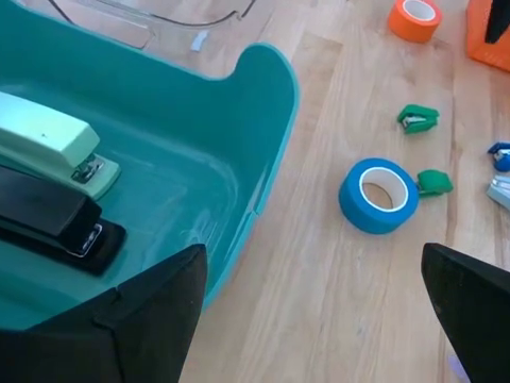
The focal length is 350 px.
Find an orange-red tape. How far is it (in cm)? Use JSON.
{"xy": [412, 17], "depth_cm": 40.8}
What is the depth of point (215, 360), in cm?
21.8
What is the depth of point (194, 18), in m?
0.38
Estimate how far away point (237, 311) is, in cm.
23.6
